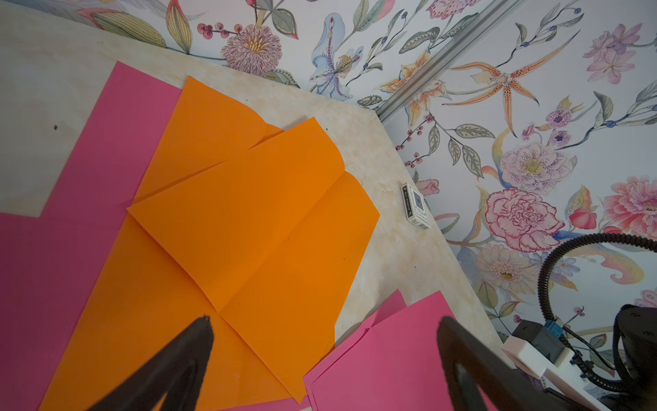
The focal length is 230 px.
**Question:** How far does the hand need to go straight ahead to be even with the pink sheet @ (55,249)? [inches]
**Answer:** 2.2 inches.

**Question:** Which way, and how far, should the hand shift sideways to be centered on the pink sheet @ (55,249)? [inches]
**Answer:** Left by 6.8 inches.

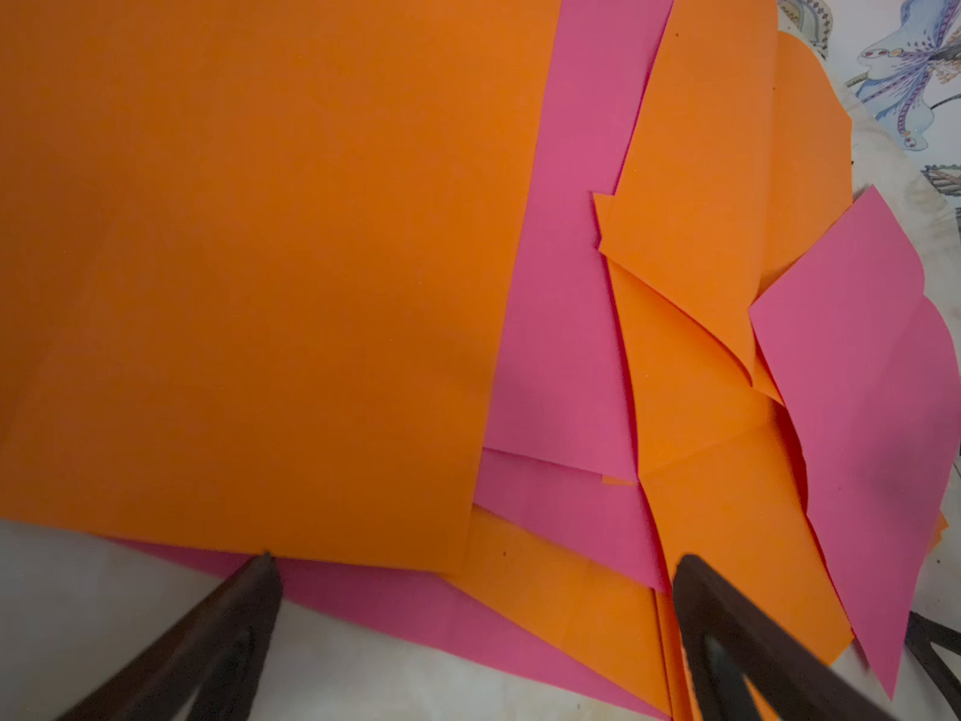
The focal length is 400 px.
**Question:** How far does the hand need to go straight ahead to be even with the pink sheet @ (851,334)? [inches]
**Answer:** 6.3 inches.

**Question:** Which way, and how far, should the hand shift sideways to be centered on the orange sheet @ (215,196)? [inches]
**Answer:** Left by 2.6 inches.

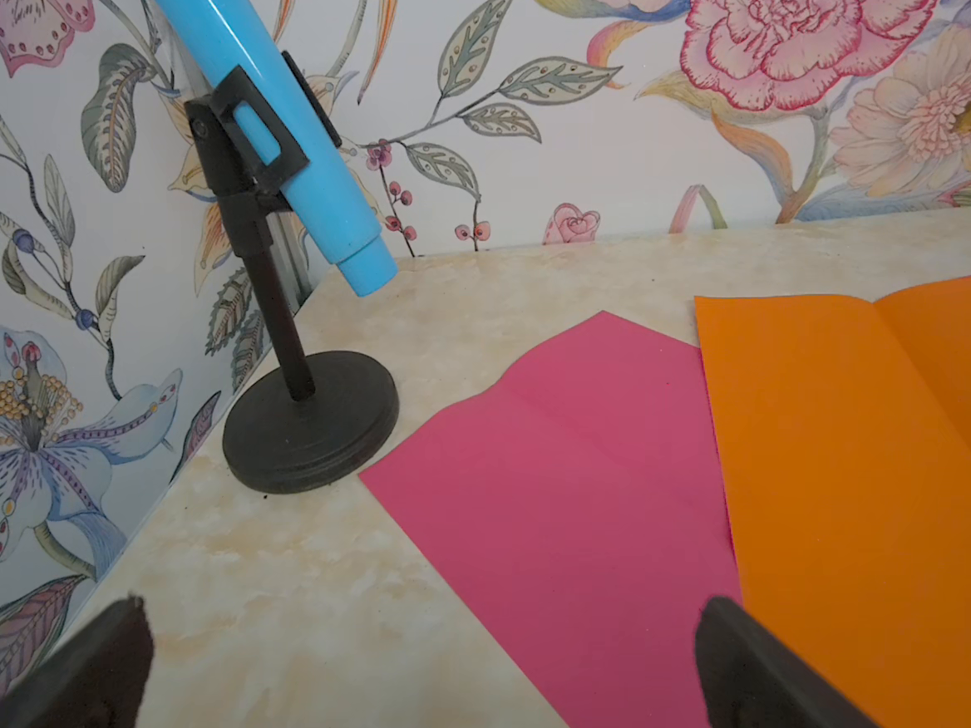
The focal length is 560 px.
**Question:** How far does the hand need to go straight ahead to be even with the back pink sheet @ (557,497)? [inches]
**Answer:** 5.7 inches.

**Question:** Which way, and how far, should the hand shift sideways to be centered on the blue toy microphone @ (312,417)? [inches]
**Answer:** Left by 2.6 inches.

